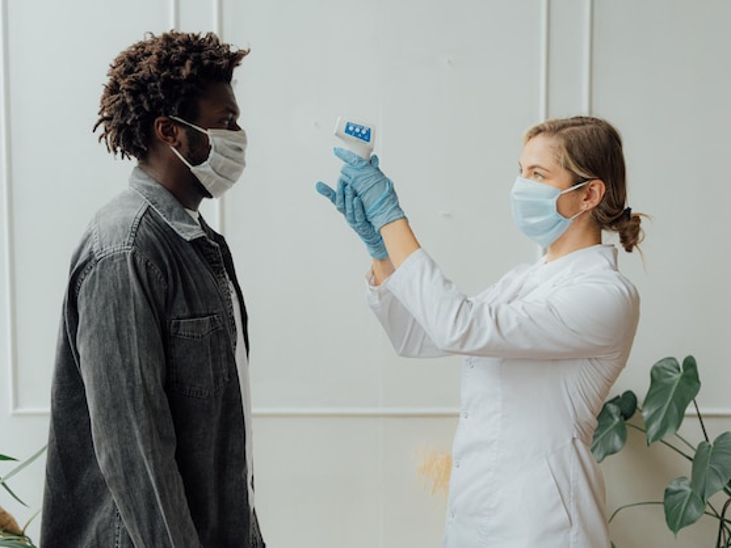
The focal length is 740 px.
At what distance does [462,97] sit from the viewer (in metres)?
2.24

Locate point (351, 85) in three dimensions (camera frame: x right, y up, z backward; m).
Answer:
(-0.04, 0.56, -2.23)

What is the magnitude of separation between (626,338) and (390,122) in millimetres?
1094

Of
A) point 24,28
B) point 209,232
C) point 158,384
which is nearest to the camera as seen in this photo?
point 158,384

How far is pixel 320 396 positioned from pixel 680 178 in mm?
1287

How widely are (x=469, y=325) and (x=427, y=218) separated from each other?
100cm

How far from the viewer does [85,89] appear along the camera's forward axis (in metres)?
2.23

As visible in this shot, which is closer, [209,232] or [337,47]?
[209,232]

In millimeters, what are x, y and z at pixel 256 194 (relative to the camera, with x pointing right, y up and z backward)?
(-328, 239, -2249)

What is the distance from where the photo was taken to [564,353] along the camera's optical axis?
1.34m

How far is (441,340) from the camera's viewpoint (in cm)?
131

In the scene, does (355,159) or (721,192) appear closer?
(355,159)

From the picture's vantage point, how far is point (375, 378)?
2.29 m

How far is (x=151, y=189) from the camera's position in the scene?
1.14 m

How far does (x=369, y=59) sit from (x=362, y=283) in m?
0.67

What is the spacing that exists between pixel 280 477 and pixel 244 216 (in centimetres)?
81

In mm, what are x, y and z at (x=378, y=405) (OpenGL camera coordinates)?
(41, -407, -2297)

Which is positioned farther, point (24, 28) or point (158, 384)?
point (24, 28)

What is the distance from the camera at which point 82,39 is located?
7.27ft

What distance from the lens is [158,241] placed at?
1.08 meters

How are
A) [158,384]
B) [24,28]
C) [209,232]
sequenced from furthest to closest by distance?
[24,28]
[209,232]
[158,384]

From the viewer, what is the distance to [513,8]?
87.6 inches

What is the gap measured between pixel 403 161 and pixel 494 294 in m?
0.80
